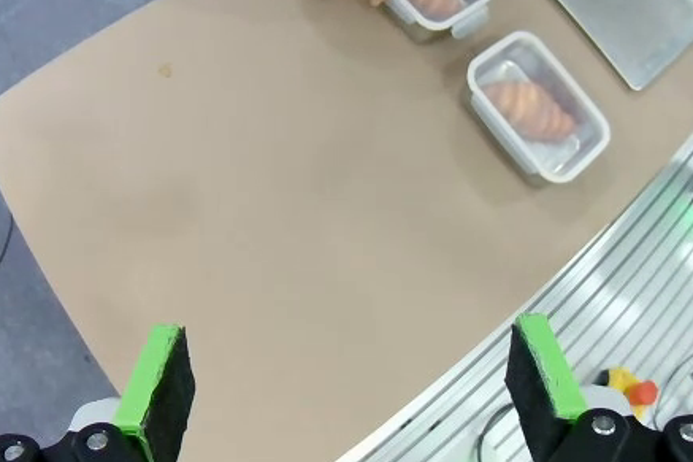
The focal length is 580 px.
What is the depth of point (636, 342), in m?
0.833
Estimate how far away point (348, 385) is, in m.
0.615
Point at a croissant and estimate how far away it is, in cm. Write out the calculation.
Position in the image: (528, 107)
Edge pixels: (504, 83), (560, 139)
Apparent size = √((560 − 504)² + (139 − 83)²) = 79 px
Actual size ≈ 10.7 cm
Depth = focal length × actual size / apparent size = 580 × 10.7 / 79 = 78.6 cm
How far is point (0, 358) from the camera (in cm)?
132.4
